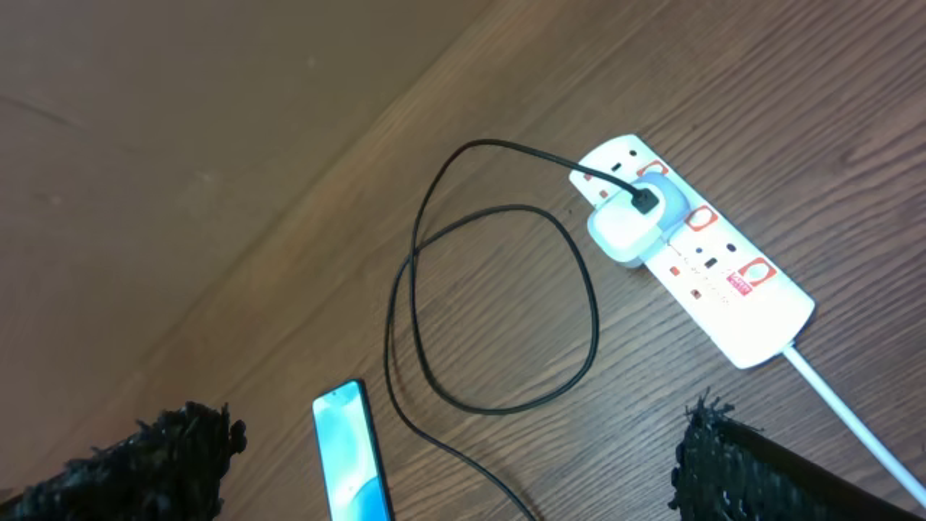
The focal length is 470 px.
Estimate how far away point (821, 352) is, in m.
0.315
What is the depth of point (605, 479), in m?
0.365
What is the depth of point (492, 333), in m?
0.445
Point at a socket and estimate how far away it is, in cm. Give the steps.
Position in the image: (724, 275)
Opposite edges: (729, 357), (798, 288)
Size in pixels = sqrt((798 - 729)^2 + (357 - 288)^2) = 98 px
True size: about 6.4 cm
Distance = focal length * true size / size in pixels = 470 * 6.4 / 98 = 30.7 cm
